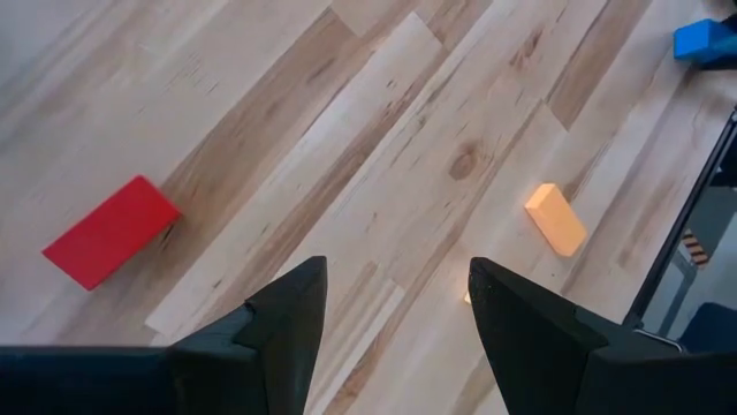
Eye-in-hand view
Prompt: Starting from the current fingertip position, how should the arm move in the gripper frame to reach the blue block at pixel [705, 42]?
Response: right: 31.8cm, up: 8.7cm, forward: 30.4cm

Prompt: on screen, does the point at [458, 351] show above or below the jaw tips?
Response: below

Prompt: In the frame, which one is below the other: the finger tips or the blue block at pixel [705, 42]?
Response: the finger tips

